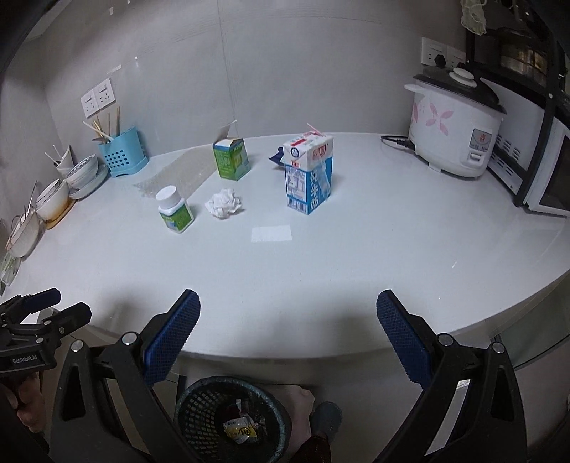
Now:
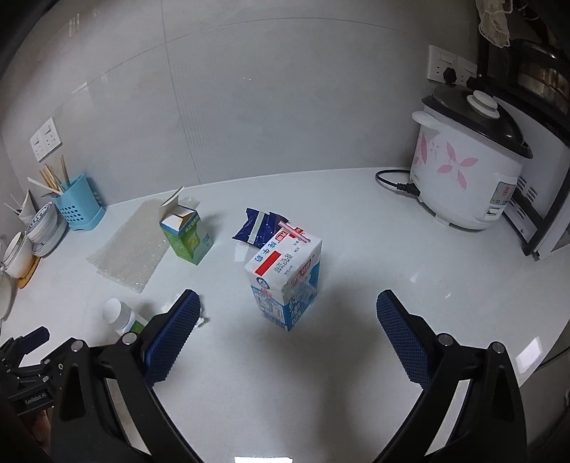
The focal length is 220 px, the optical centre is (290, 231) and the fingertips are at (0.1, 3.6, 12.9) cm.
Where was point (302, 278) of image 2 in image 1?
[320, 159]
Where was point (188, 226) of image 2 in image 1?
[236, 146]
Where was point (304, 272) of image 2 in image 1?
[321, 153]
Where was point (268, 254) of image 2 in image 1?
[299, 140]
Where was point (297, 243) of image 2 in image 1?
[317, 136]
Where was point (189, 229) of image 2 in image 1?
[236, 149]
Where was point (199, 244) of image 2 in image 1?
[241, 164]
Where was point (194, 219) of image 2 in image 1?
[241, 143]
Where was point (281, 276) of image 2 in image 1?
[307, 146]
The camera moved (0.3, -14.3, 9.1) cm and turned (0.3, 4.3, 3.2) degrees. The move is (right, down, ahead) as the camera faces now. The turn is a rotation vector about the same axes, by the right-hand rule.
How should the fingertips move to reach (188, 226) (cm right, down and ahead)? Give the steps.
Same point in image 1: (236, 146)
Lens distortion: too large to triangulate
Estimated depth ~ 28.1 cm
Right of the camera ~ -14.2 cm
Down from the camera ~ -0.8 cm
From the fingertips = (right, down, depth) - fingertips = (-14.2, -0.8, 28.1) - (0.1, 3.6, 12.9) = (-14.3, -4.4, 15.2) cm
Between the fingers? no
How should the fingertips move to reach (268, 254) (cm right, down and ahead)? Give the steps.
Same point in image 1: (299, 140)
Lens distortion: too large to triangulate
Estimated depth ~ 19.0 cm
Right of the camera = (x - centre x) * depth / focal length = (268 - 290) * 19.0 / 220 = -1.9 cm
Down from the camera = (y - centre y) * depth / focal length = (254 - 231) * 19.0 / 220 = 2.0 cm
From the fingertips = (right, down, depth) - fingertips = (-1.9, 2.0, 19.0) - (0.1, 3.6, 12.9) = (-2.0, -1.6, 6.1) cm
Between the fingers? no
